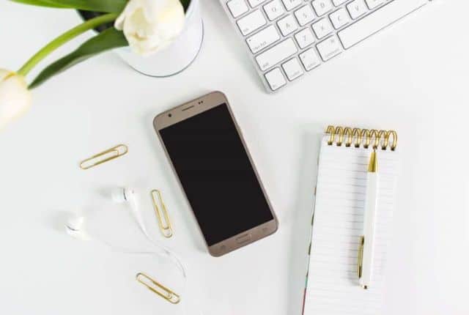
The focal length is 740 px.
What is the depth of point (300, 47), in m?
0.72
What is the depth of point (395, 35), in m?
0.74
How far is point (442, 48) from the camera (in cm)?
74.5
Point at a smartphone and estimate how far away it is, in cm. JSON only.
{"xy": [216, 173], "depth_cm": 75.0}
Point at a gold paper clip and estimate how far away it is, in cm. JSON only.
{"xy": [104, 157], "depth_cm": 75.2}
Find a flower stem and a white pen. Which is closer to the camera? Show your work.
Flower stem: at (64, 40), depth ≈ 54.6 cm
White pen: at (368, 225), depth ≈ 72.7 cm
Comparison: 54.6 < 72.7
Closer to the camera: flower stem
